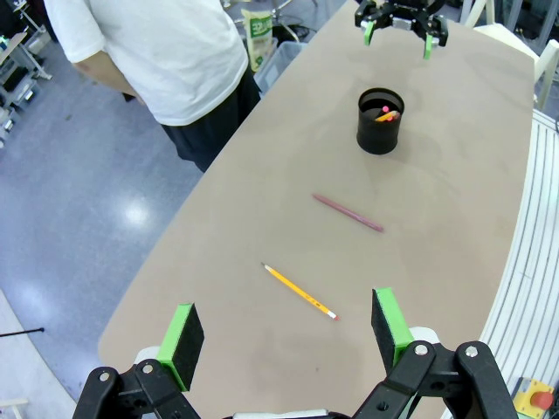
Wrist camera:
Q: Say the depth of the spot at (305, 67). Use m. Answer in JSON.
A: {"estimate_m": 0.715}
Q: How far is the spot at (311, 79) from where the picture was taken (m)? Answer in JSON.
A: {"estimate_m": 0.696}
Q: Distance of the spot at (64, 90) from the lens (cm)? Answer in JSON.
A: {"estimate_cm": 263.5}
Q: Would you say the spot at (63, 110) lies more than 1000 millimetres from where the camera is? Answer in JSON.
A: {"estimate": true}
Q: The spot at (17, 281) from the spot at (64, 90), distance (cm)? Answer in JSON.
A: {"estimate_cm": 204.2}
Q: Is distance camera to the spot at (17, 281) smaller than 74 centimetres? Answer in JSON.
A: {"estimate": false}
